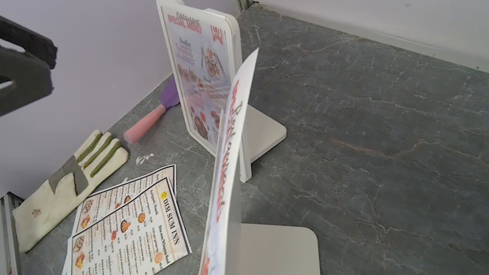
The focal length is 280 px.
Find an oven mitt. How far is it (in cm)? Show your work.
Location: (100, 157)
Opposite edges: (16, 233), (117, 139)
Size in pixels = sqrt((117 - 16)^2 + (233 - 139)^2) = 138 px
Actual size ≈ 26.1 cm
Depth = focal length * actual size / size in pixels = 280 * 26.1 / 138 = 53.0 cm
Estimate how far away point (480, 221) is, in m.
0.28
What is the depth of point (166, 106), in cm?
58.0
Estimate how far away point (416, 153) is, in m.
0.34
